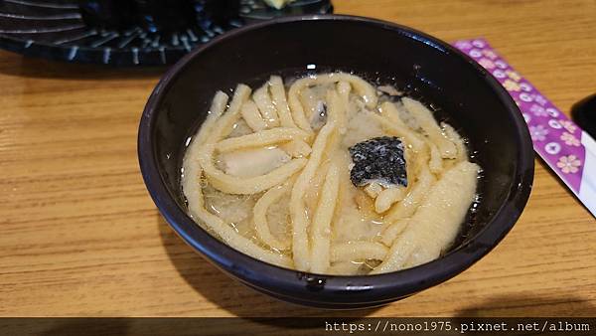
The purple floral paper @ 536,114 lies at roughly 27.7 cm from the camera.
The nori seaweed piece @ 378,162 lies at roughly 22.6 cm from the camera.
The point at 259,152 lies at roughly 23.5 cm from the camera.
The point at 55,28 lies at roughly 31.2 cm from the camera.
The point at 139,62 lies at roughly 29.5 cm from the camera.
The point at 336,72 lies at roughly 26.1 cm from the camera.
